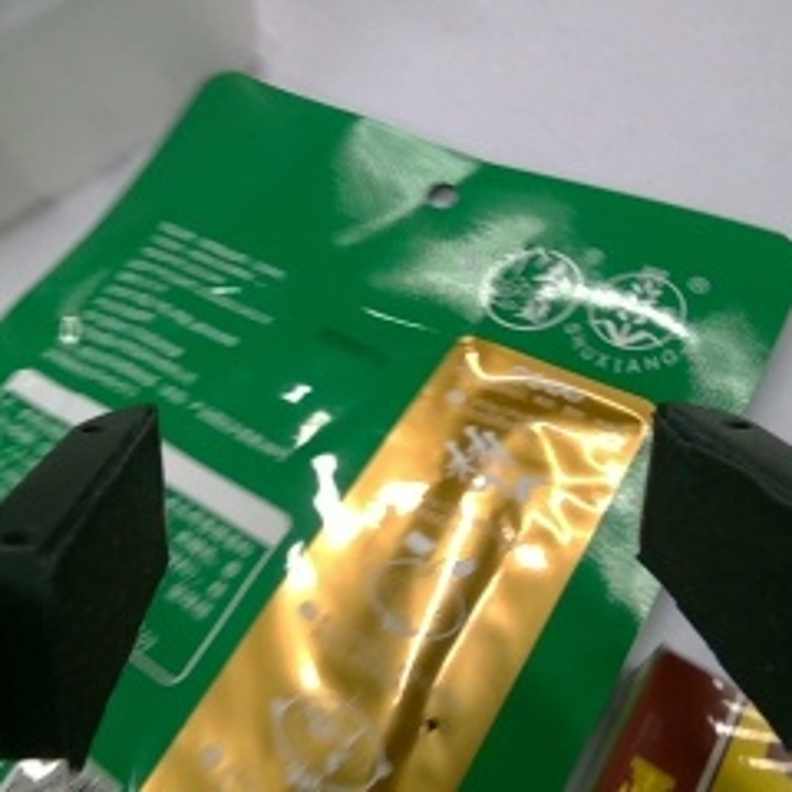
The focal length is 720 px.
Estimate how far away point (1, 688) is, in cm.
6.3
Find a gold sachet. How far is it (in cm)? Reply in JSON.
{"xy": [420, 579], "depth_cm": 12.9}
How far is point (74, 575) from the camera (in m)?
0.066
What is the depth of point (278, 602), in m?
0.129
